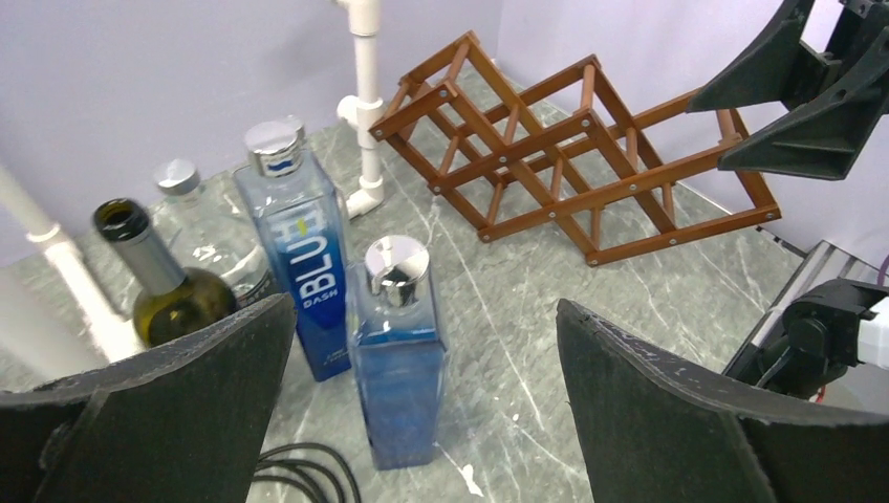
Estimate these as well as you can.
**Question:** With pixel rows counted downward from the top edge, which has the smaller row number, the silver cap @ (396,257) or the silver stopper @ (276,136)?
1: the silver stopper 2: the silver cap
**Answer:** 1

**Question:** The wine bottle @ (187,299) lands on which side, right or left, if the image is flipped side-to-side?
1: right 2: left
**Answer:** 1

**Question:** If a divider were set up midway between the wine bottle @ (187,299) and the silver cap @ (396,257), which compartment would the silver cap @ (396,257) end up in, from the camera's view: left or right?
1: right 2: left
**Answer:** 1

**Question:** Within the frame, could more equal-width items be lined up side by side to the left of the silver stopper than to its right?
1: no 2: yes
**Answer:** 1

**Question:** Is the claim 'the silver stopper is not on the left side of the photo' correct?
1: yes 2: no
**Answer:** 2

